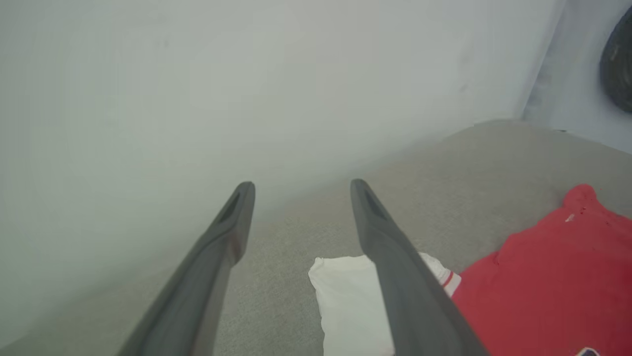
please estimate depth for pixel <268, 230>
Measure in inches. 14.2
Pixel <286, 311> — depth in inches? 9.8
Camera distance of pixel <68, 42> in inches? 10.9
